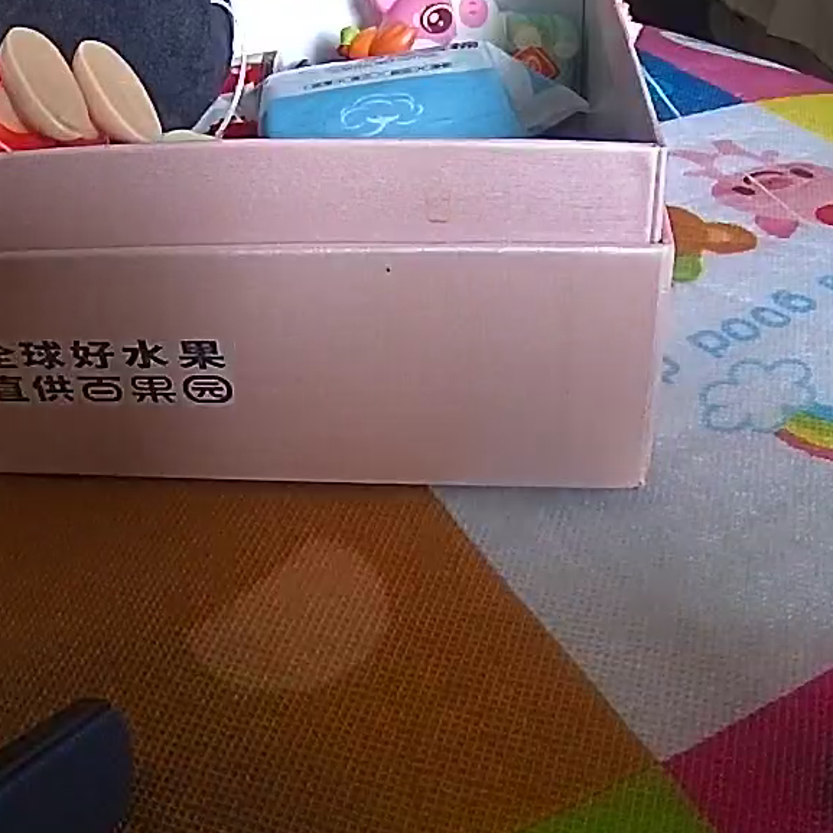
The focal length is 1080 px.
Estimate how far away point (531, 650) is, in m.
0.17
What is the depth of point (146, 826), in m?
0.14
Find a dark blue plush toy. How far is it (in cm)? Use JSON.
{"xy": [107, 6], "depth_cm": 23.8}
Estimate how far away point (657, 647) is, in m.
0.17
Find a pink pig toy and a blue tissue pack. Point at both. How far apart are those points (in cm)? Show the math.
Pink pig toy: pixel (432, 13), depth ≈ 30.0 cm
Blue tissue pack: pixel (410, 107), depth ≈ 22.9 cm
Difference in the image plane ≈ 5.4 cm
Depth difference = 30.0 − 22.9 = 7.1 cm
Straight-line distance = √(difference in the image plane² + depth difference²) = √(5.4² + 7.1²) = 8.9 cm
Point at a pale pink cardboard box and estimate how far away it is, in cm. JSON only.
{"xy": [179, 381], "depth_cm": 18.4}
